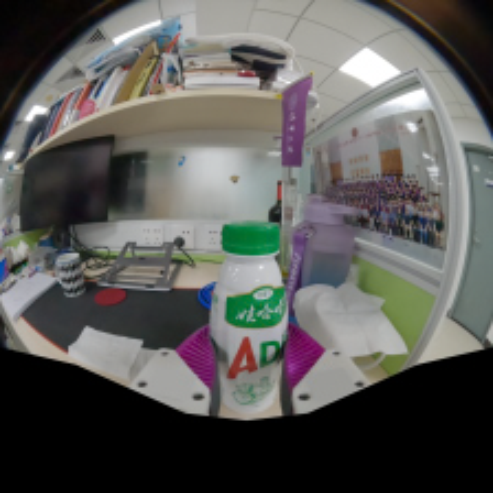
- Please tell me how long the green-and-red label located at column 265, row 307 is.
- 3.2 cm
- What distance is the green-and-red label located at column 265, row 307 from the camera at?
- 9.9 cm
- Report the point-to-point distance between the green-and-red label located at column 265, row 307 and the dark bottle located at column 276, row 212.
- 52.7 cm
